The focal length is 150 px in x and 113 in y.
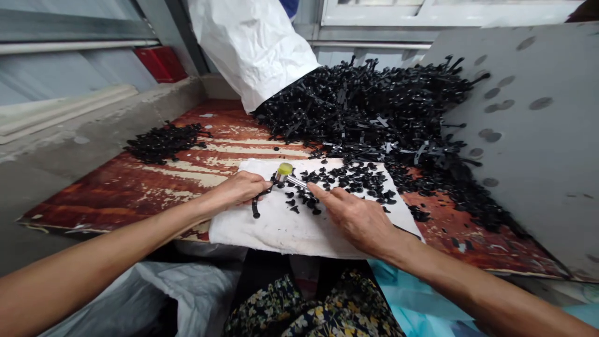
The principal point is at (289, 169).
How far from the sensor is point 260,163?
0.38 metres

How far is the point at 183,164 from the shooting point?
38.8cm

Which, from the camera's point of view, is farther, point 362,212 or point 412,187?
point 412,187

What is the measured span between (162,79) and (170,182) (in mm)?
636

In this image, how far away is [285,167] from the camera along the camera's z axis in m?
0.25

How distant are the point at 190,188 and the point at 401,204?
439 millimetres

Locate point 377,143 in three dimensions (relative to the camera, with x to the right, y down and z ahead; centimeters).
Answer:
(22.1, -8.7, 36.7)

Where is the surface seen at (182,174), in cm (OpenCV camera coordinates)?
(-26.6, 1.5, 36.4)

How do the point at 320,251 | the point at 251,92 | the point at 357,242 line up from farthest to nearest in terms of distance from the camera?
1. the point at 251,92
2. the point at 320,251
3. the point at 357,242

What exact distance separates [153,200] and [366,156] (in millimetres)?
506

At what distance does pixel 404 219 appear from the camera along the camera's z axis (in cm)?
25.2

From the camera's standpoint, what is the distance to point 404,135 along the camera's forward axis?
0.36 metres

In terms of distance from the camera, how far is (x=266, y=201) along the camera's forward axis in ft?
0.93

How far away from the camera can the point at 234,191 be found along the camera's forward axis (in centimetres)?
19.5

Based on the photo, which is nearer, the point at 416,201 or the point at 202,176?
the point at 416,201

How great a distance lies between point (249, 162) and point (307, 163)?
14.6cm

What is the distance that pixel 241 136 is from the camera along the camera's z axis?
1.606ft

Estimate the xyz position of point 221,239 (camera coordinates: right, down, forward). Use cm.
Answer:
(-10.9, 14.9, 23.4)

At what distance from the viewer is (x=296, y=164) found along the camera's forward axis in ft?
1.19

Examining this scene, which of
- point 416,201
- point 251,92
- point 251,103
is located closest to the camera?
point 416,201

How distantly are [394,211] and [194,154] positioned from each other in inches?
20.30

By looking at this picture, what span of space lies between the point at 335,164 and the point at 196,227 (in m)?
0.34

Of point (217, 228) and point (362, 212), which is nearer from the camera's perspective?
point (362, 212)
